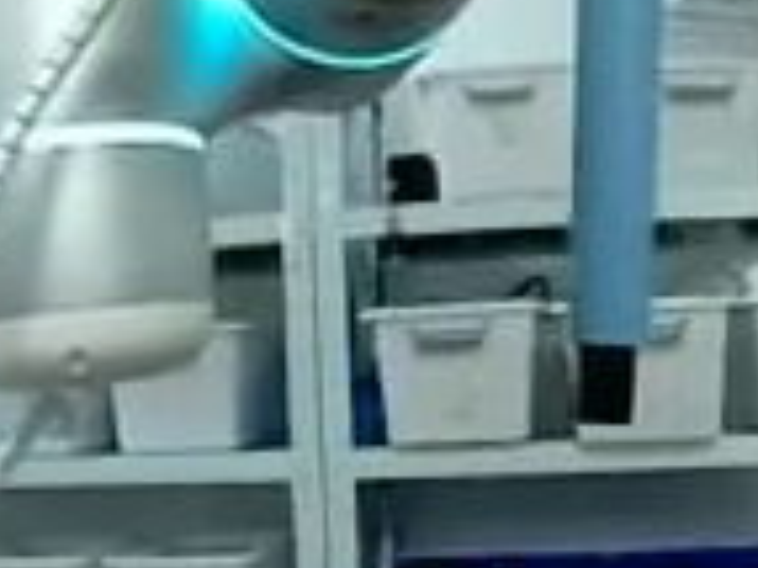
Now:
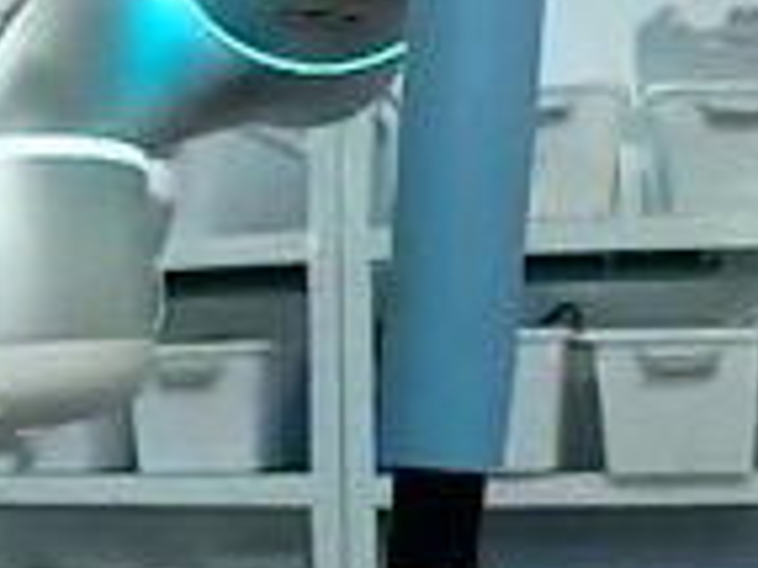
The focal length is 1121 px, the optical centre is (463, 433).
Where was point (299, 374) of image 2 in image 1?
[276, 352]
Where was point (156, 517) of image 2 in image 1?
[139, 496]
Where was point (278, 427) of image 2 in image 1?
[256, 404]
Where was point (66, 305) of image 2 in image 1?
[144, 272]
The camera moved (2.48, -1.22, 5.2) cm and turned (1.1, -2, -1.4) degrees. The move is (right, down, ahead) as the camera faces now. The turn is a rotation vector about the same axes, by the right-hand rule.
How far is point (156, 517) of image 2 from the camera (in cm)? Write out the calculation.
Same point in image 1: (139, 496)
Lens distortion: too large to triangulate
Depth ≈ 241.0 cm
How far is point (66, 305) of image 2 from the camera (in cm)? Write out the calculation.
Same point in image 1: (144, 272)
Lens distortion: too large to triangulate
Depth ≈ 31.2 cm
